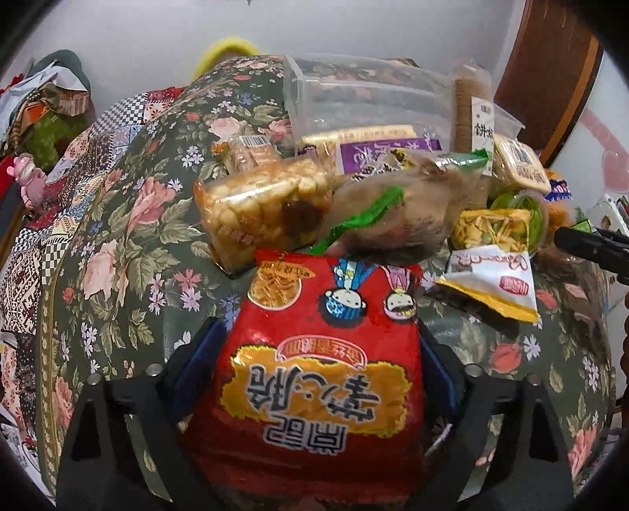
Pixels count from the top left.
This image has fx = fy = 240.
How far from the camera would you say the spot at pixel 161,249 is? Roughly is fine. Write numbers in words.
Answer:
fourteen centimetres
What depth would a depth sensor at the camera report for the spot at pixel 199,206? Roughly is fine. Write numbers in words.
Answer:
twelve centimetres
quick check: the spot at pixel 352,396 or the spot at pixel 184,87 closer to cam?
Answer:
the spot at pixel 352,396
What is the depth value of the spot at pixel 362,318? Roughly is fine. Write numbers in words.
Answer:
nine centimetres
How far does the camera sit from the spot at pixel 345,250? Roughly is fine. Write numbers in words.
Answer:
thirteen centimetres
